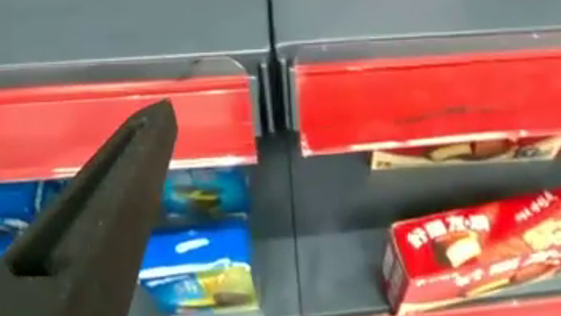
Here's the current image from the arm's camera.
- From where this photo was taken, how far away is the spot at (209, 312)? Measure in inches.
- ~23.0 inches
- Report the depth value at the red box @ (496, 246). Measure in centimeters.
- ~49.3 centimeters
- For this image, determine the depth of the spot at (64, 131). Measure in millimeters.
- ~227 millimeters
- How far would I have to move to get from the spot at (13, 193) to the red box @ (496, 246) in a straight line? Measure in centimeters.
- ~46.6 centimeters
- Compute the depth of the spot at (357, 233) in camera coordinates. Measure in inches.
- ~24.6 inches
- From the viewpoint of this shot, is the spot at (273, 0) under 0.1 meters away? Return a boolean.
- false
